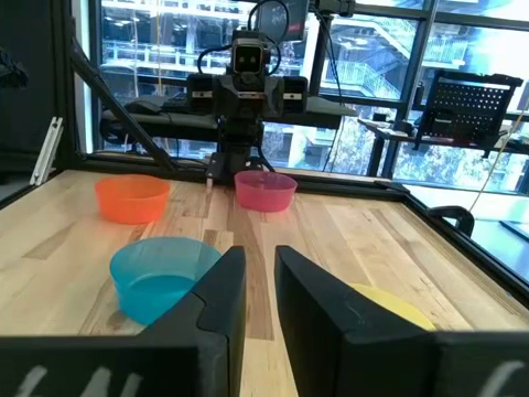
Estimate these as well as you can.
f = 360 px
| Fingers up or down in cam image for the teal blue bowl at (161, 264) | Down. |
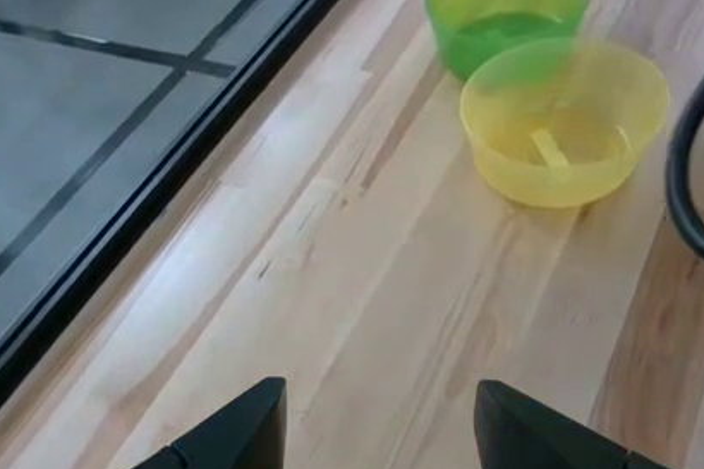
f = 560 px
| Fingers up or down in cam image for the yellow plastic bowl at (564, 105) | Up. |
